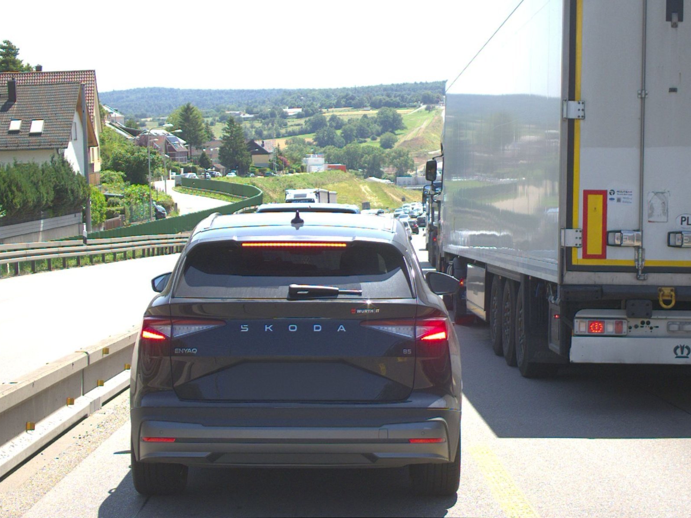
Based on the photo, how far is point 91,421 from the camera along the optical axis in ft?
37.9

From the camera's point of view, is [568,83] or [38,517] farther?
[568,83]

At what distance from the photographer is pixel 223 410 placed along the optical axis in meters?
7.26

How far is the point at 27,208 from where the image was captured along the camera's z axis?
76278 millimetres

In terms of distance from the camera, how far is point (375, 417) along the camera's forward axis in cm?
731

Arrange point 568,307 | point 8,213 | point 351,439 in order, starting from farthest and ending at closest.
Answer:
point 8,213 → point 568,307 → point 351,439

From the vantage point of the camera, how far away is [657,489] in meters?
8.84

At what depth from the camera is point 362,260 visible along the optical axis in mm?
7539

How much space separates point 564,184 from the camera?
1259cm

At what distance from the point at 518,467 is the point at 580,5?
13.6ft

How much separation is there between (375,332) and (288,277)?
51cm

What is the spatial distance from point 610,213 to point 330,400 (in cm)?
492

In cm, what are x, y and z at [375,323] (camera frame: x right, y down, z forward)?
(15, 31, 721)

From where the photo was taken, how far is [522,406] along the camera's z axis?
41.7ft

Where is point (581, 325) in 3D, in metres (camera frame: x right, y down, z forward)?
(1.88, 0.53, 11.74)

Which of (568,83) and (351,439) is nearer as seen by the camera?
(351,439)

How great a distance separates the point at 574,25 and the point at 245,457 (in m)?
6.02

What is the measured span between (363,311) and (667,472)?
9.62 ft

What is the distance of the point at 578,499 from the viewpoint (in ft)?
27.5

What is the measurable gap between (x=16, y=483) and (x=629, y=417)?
5248 mm

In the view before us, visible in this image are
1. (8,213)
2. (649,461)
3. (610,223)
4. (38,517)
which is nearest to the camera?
(38,517)

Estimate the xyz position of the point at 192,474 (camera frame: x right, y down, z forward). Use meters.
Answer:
(-0.76, 1.06, 7.36)

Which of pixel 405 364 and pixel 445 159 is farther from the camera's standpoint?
pixel 445 159
